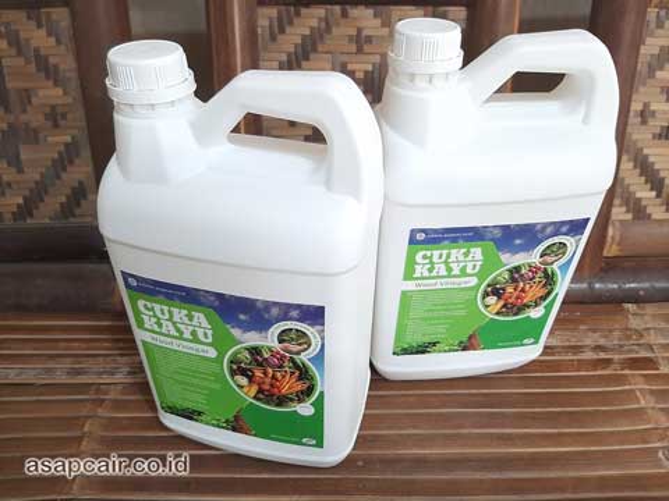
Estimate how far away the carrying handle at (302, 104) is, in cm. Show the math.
Edge pixels: (195, 116), (383, 183)
Physical size ≈ 12.5 cm
Size in the image = √((383 − 195)² + (183 − 116)²) = 200 px
Focal length ≈ 520 px
Distance from the camera = focal length × physical size ÷ size in the image = 520 × 12.5 ÷ 200 = 32.5 cm
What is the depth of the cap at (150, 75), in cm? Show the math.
Edge pixels: (105, 78), (194, 77)
Physical size ≈ 5.6 cm
Size in the image = √((194 − 105)² + (78 − 77)²) = 89 px
Distance from the camera = focal length × physical size ÷ size in the image = 520 × 5.6 ÷ 89 = 32.7 cm
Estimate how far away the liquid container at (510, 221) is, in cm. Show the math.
Edge pixels: (454, 22), (454, 378)
Physical size ≈ 32.0 cm
Size in the image = 378 − 22 = 356 px
Distance from the camera = focal length × physical size ÷ size in the image = 520 × 32.0 ÷ 356 = 46.7 cm
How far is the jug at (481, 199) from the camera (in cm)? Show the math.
Edge pixels: (454, 22), (454, 378)
Physical size ≈ 32.0 cm
Size in the image = 378 − 22 = 356 px
Distance from the camera = focal length × physical size ÷ size in the image = 520 × 32.0 ÷ 356 = 46.7 cm
